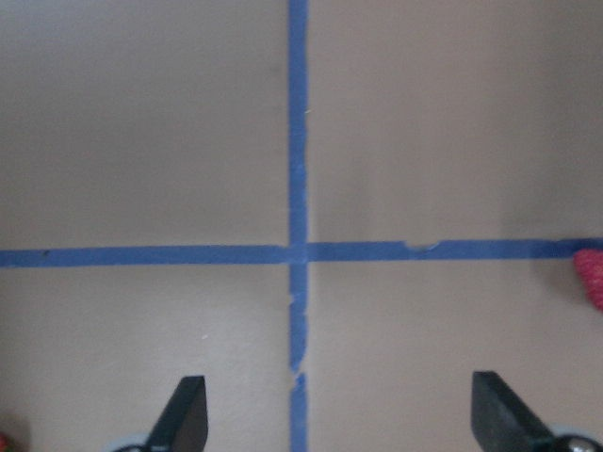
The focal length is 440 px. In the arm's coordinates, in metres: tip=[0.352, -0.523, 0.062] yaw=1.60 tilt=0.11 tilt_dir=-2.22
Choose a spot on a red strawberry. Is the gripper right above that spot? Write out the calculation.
Red strawberry: pixel (587, 259)
Where the gripper would land: (339, 333)
Gap right in the picture ≈ 0.115 m
Gap up in the picture ≈ 0.038 m
Picture right, in the arm's axes = (cos(yaw), sin(yaw)) = (cos(1.60), sin(1.60)) = (-0.029, 1.000)
Picture up, in the arm's axes = (-sin(yaw), cos(yaw)) = (-1.000, -0.029)
Move = gap right × picture right + gap up × picture up = 0.115 × (-0.029, 1.000) + 0.038 × (-1.000, -0.029) = (-0.041, 0.114) m
Goal = tip + move = (0.352, -0.523) + (-0.041, 0.114) = (0.311, -0.409) m
Length of the move = √((-0.041)² + 0.114²) = 0.121 m
Lined up (within 0.02 m)? 0.121 ≥ 0.02, so no
